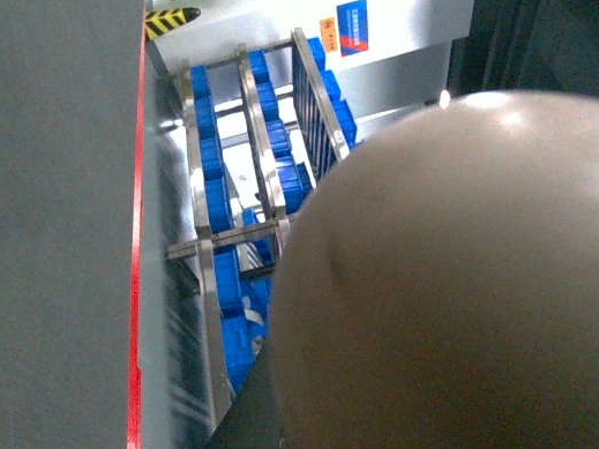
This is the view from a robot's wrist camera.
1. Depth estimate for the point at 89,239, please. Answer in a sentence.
It's about 19.8 in away.
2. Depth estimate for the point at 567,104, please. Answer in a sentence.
It's about 2.8 in away.
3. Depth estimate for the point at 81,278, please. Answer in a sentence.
It's about 18.3 in away.
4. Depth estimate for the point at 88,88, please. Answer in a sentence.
It's about 24.2 in away.
